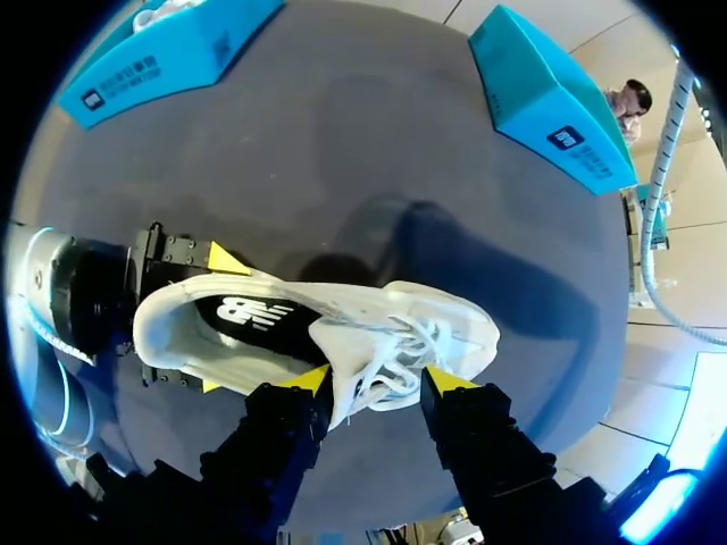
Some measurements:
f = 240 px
Could you work out the distance between the dark insole at [256, 318] and pixel [359, 479]? [m] Format: JSON Answer: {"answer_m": 0.236}
Is pixel [462, 344] more in the foreground than pixel [367, 181]? Format: JSON Answer: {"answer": true}
Is pixel [426, 445] or is the dark insole at [256, 318] the farther one from the camera? Format: JSON Answer: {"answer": "pixel [426, 445]"}
